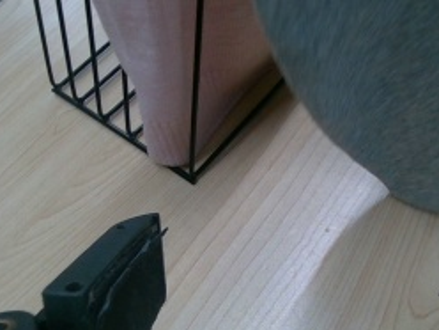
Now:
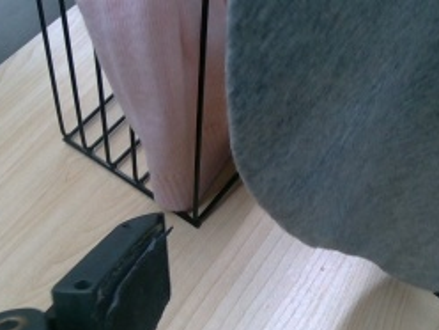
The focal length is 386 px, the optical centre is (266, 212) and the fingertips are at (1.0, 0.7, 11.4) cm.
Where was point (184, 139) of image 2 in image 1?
[181, 91]
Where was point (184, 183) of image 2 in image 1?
[181, 138]
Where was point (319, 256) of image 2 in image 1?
[324, 216]
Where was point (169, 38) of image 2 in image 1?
out of view
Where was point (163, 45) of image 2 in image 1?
out of view
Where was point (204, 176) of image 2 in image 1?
[201, 131]
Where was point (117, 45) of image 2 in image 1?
out of view
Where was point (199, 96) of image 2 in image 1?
[196, 47]
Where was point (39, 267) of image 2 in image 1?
[23, 222]
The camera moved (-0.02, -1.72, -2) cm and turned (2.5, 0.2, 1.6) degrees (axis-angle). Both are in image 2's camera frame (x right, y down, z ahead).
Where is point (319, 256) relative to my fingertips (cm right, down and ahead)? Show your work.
In image 1: (324, 216)
Lens distortion: small
Without the rotation = (324, 216) rotated by (-2.5, -0.2, -1.6) degrees = (323, 231)
Disparity in y = 231 − 256 = -25 px
Pixels from centre = 231 − 212 = 19 px
Depth = (focal length × move down − pixels from centre × move ahead) ÷ disparity = (386 × (-1.72) − 19 × (-2)) ÷ (-25) = (-663.92 − (-38)) ÷ (-25) = -625.92 ÷ (-25) = 25.0 cm
Right of the camera = (x − centre x) × depth ÷ focal length = (319 − 266) × 25.0 ÷ 386 = 3.4 cm
Down from the camera = (y − centre y) × depth ÷ focal length = (256 − 212) × 25.0 ÷ 386 = 2.8 cm
Offset = (right, down, depth) − fingertips = (3.4, 2.8, 25.0) − (1.0, 0.7, 11.4) = (2.4, 2.1, 13.6) cm
If I closed now, would that point be between the fingertips? no
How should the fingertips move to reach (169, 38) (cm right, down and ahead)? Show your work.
In image 1: out of view, so can't triangulate
Depth ≈ 18.1 cm
Right of the camera = (x − centre x) × depth ÷ focal length = (169 − 266) × 18.1 ÷ 386 = -4.5 cm
Down from the camera = (y − centre y) × depth ÷ focal length = (38 − 212) × 18.1 ÷ 386 = -8.2 cm
Offset = (right, down, depth) − fingertips = (-4.5, -8.2, 18.1) − (1.0, 0.7, 11.4) = (-5.5, -8.9, 6.7) cm
If I closed now, would that point be between the fingertips? no
